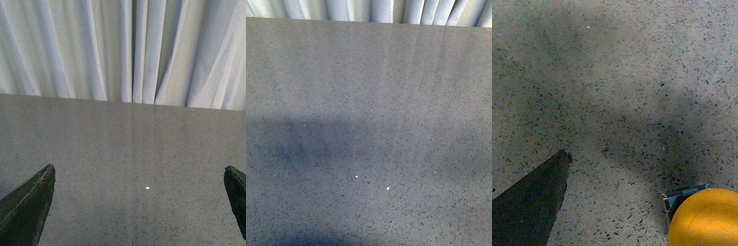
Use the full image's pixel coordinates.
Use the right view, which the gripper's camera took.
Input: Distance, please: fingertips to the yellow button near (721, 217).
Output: 0.033m
